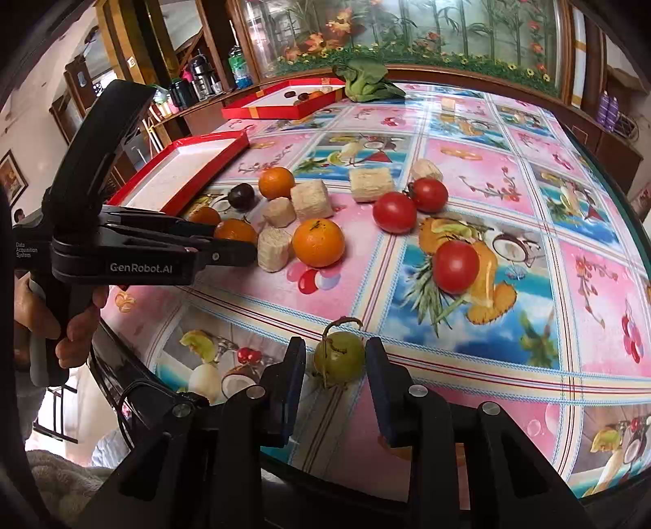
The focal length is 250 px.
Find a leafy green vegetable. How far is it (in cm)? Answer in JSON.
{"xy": [362, 74], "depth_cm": 36.5}
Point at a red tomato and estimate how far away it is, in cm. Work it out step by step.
Position in the image: (394, 210)
Edges: (372, 212), (416, 212)
Size in the image = 416 - 372 = 44 px
Actual size ≈ 3.2 cm
Distance from the camera = focal length × actual size / size in the image = 250 × 3.2 / 44 = 18.2 cm
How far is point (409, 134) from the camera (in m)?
0.291
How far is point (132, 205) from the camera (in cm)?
31.1
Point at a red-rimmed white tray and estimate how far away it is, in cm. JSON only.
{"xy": [182, 169], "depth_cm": 34.2}
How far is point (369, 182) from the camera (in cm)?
19.5
